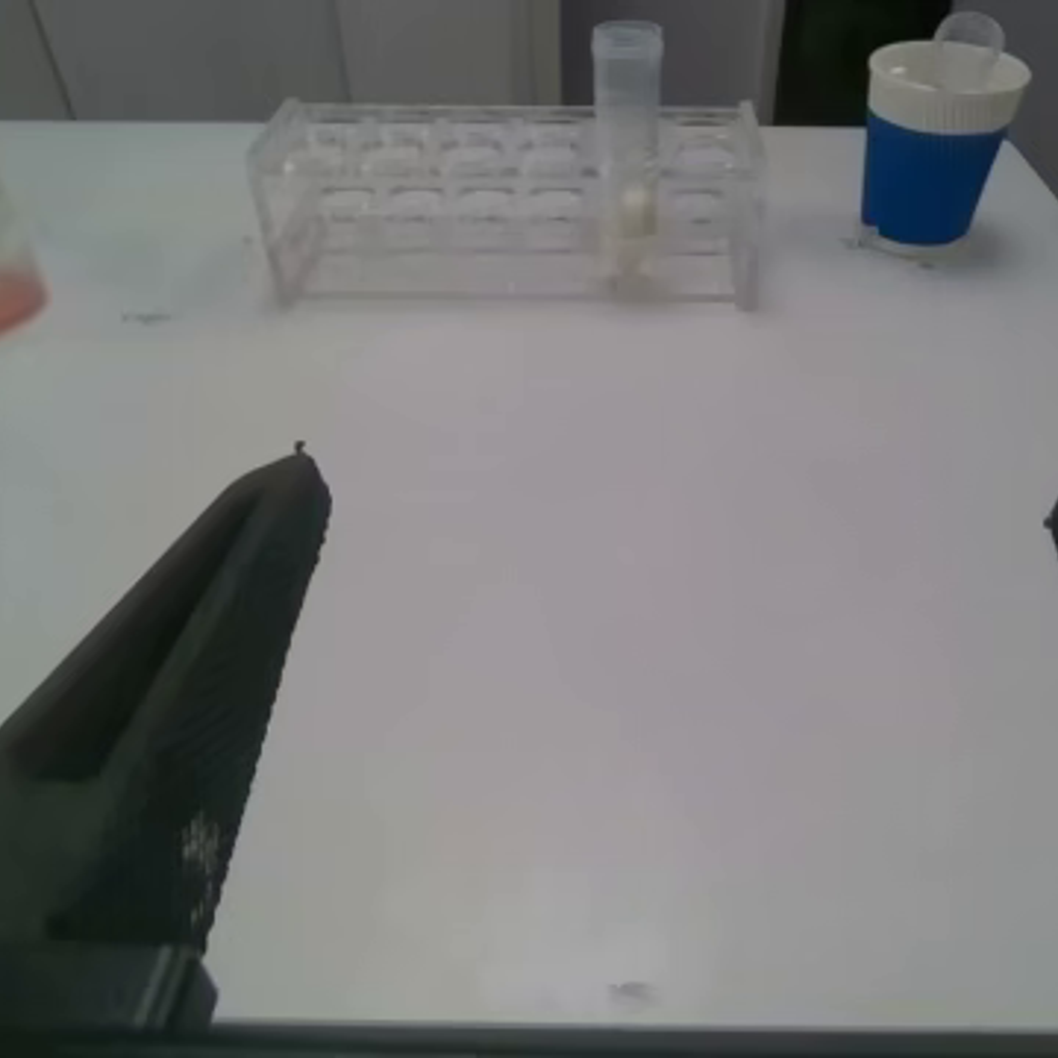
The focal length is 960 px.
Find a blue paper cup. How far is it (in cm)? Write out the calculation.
Pixel: (933, 127)
Edges: (867, 144), (993, 154)
Size in the image = √((993 − 867)² + (154 − 144)²) = 126 px
Actual size ≈ 6.2 cm
Distance from the camera = focal length × actual size / size in the image = 960 × 6.2 / 126 = 47.2 cm
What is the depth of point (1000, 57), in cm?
47.9
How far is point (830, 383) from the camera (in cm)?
42.6
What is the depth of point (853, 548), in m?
0.35
